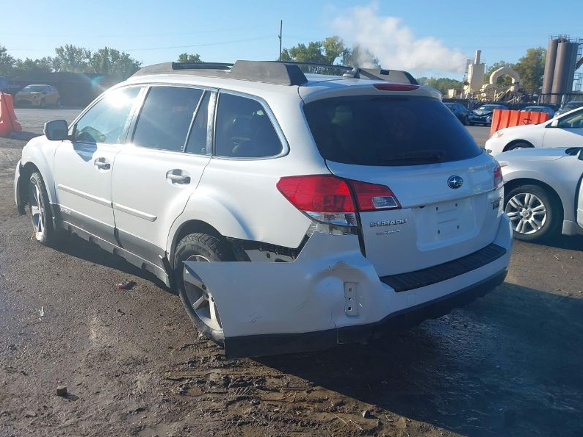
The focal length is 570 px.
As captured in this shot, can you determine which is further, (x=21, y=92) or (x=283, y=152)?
(x=21, y=92)

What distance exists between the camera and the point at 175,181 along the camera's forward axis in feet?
13.5

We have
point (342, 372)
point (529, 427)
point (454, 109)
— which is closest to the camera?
point (529, 427)

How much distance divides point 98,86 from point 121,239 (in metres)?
48.7

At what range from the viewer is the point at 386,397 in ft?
11.7

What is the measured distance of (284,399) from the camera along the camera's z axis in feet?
11.5

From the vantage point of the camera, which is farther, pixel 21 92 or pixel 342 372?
pixel 21 92

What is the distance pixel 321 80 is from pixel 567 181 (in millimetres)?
3887

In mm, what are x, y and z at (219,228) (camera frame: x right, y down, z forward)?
(-460, 66, 3684)

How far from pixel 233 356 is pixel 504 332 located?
7.58 feet

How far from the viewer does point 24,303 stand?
484 centimetres

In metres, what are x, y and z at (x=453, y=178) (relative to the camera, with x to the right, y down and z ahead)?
(1.02, -0.25, 3.65)

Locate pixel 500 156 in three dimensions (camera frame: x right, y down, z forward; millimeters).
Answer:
(2608, -779, 7215)

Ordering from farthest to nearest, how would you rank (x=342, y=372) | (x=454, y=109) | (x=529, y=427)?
(x=454, y=109) > (x=342, y=372) > (x=529, y=427)

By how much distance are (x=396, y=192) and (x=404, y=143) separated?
0.46 meters

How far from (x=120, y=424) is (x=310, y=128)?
201 centimetres

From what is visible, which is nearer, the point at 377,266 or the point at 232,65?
the point at 377,266

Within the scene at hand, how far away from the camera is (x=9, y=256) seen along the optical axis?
6043 millimetres

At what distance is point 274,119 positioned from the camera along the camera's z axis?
11.8 ft

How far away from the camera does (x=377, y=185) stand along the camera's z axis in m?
3.26

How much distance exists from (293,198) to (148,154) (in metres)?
1.71

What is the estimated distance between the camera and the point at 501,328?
4582mm

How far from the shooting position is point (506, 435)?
10.5ft
